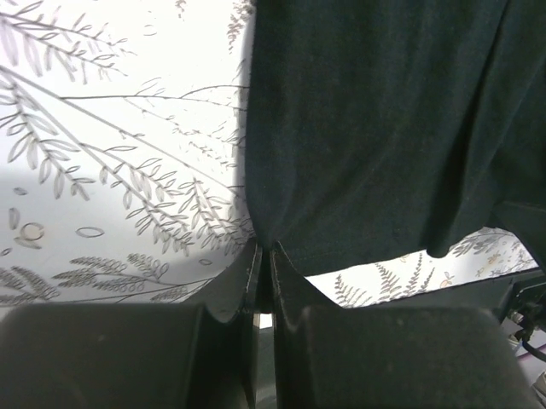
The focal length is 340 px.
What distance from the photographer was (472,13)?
149 millimetres

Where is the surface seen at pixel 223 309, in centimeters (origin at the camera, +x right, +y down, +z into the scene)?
(-1.0, 2.3, 7.4)

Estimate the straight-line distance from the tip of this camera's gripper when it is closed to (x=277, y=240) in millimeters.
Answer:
8

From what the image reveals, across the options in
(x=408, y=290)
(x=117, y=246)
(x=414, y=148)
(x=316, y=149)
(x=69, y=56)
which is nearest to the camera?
(x=69, y=56)

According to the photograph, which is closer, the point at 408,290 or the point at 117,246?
the point at 117,246

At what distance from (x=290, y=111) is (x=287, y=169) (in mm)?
24

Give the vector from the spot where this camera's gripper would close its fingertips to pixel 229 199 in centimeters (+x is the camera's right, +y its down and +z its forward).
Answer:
(-1.4, -2.1, -1.4)

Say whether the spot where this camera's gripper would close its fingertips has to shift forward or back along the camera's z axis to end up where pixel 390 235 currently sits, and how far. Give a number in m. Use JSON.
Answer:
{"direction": "forward", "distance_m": 0.045}

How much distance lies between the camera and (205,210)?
13.2 cm

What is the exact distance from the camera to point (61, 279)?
11.6cm

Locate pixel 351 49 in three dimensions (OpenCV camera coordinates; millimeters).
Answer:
(34, -62, 131)

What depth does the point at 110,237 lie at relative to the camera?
0.388ft

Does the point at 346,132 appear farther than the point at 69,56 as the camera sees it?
Yes

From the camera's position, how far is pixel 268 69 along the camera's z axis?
0.389 feet

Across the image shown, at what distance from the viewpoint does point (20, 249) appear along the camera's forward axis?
4.17 inches

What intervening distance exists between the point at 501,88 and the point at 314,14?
12.3 cm

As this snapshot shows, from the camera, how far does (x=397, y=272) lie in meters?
0.22

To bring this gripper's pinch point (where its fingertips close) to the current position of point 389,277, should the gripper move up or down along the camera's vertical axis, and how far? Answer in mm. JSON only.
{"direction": "down", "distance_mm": 28}

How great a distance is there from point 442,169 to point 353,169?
0.217 feet

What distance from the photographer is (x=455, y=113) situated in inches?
6.81

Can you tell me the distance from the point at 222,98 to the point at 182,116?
0.01 meters

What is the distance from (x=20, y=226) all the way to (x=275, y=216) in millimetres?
91

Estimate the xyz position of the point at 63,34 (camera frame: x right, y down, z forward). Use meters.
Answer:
(-0.055, -0.047, 0.089)

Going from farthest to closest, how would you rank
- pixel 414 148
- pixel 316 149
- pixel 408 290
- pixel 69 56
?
pixel 408 290, pixel 414 148, pixel 316 149, pixel 69 56

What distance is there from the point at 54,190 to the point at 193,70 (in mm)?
58

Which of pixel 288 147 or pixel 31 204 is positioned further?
pixel 288 147

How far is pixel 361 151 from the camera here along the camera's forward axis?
0.512 ft
